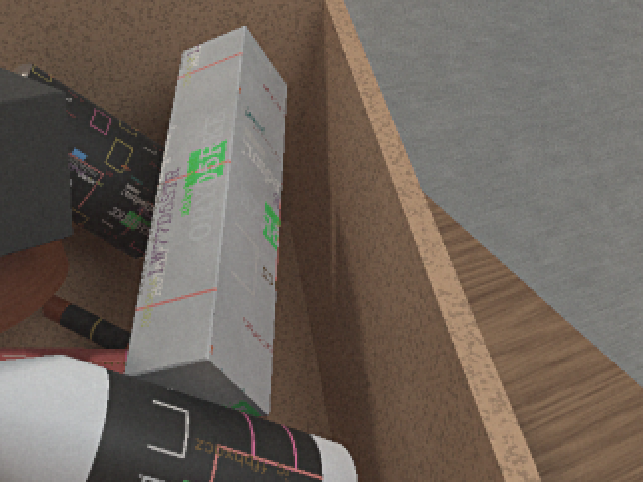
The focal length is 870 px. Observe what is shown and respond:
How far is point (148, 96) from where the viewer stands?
0.516 metres

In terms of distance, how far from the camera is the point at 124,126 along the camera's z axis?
48.6cm

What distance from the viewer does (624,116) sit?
6.794ft

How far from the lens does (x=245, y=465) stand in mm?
313

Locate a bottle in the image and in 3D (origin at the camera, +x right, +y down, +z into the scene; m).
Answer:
(136,461), at (-0.063, 0.074, 0.293)

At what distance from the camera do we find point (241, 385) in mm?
334

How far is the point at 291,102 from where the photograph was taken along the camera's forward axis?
53.6cm

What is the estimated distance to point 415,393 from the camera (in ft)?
1.108
